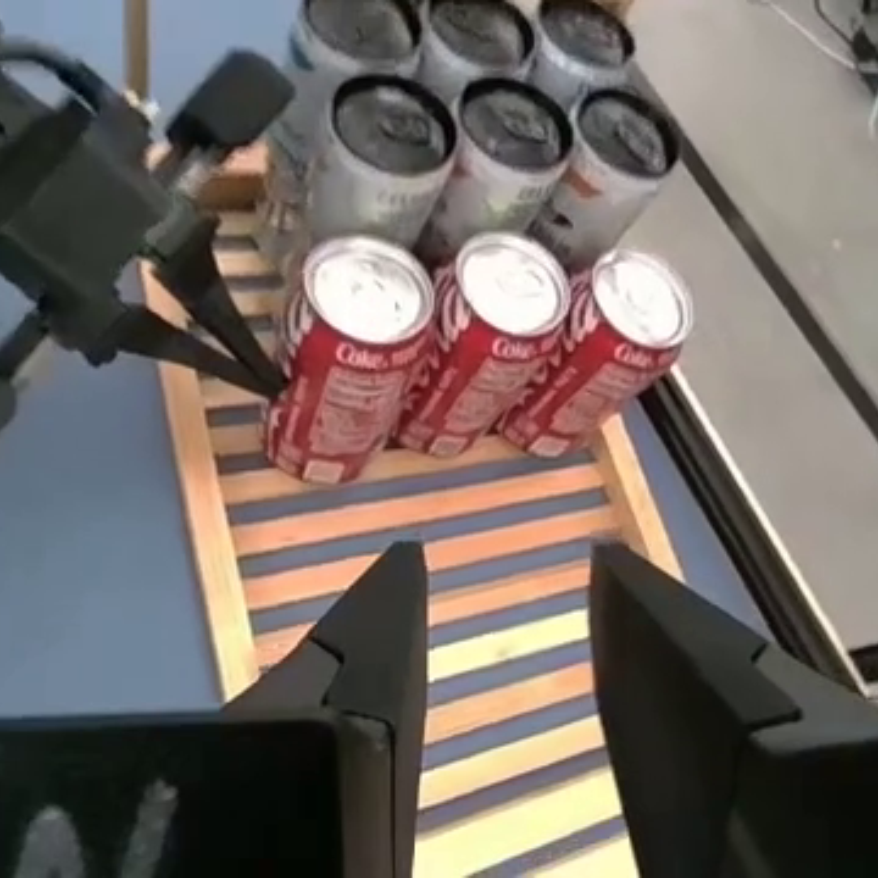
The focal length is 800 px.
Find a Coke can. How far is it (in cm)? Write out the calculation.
Location: (362, 301)
Endpoints: (278, 338), (412, 383)
Size in the image = √((412 − 278)² + (383 − 338)²) = 141 px
True size ≈ 5.9 cm
Depth = focal length × true size ÷ size in the image = 800 × 5.9 ÷ 141 = 33.5 cm
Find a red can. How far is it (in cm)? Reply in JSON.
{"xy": [501, 289], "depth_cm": 34.5}
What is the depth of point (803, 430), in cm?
162.6
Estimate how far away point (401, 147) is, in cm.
32.3
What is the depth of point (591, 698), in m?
0.41
